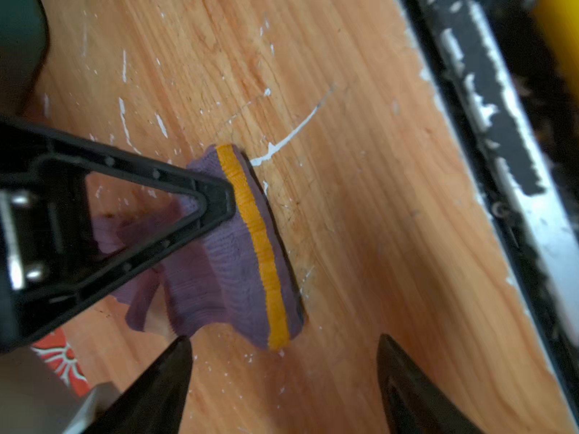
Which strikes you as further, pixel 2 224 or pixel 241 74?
pixel 241 74

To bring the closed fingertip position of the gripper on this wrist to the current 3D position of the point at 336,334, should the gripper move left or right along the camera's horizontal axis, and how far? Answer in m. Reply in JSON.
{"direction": "right", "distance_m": 0.029}

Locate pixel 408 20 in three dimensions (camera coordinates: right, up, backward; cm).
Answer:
(3.8, 6.0, -7.9)

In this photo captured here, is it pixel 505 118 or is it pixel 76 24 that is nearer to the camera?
pixel 505 118

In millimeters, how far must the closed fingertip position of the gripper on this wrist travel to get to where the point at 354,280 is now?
45

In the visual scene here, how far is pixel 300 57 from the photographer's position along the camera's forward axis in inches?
3.88

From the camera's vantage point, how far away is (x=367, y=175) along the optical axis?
0.100m

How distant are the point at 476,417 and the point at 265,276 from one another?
0.105 metres

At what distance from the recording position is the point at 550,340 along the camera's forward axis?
8.8cm

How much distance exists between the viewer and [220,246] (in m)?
0.110

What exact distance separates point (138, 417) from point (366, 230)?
0.094m

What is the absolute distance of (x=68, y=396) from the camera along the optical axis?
102 millimetres

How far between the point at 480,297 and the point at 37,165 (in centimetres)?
15.4

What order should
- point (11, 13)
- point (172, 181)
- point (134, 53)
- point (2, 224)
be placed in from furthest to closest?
point (11, 13) → point (134, 53) → point (172, 181) → point (2, 224)

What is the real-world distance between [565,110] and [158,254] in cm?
13.8

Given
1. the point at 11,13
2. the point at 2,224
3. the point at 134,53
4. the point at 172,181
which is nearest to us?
the point at 2,224

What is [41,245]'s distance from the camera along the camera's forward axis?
0.074 m

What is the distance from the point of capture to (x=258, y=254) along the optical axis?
4.38 inches

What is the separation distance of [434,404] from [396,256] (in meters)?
0.049

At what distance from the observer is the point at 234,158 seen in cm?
11.3

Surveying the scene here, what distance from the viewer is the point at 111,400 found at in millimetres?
106

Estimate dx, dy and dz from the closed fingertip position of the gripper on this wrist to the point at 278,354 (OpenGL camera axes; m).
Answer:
(-0.003, -0.036, -0.067)

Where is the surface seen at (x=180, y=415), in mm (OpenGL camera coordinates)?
(-39, -65, -87)

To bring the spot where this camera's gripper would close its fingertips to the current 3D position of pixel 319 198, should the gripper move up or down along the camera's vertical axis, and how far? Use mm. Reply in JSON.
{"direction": "up", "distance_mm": 56}

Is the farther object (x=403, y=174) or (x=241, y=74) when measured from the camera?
(x=241, y=74)

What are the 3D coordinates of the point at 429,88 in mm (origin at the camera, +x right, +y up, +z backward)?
(46, 40, -81)

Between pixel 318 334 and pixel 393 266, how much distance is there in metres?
0.060
